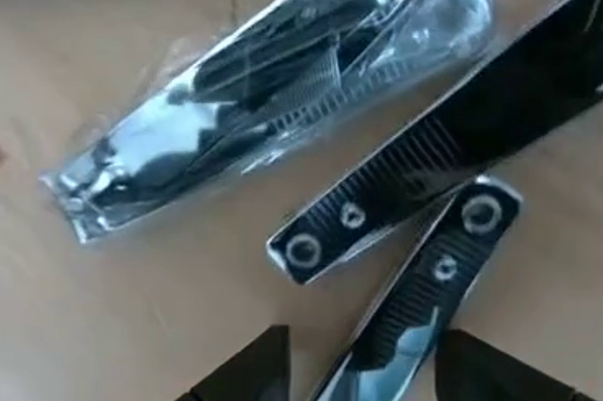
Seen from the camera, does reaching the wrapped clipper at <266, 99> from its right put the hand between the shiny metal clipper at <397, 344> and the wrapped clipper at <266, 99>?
yes

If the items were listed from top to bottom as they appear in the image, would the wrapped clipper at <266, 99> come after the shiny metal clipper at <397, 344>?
no

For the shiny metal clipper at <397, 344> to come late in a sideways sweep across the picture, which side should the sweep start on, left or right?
left

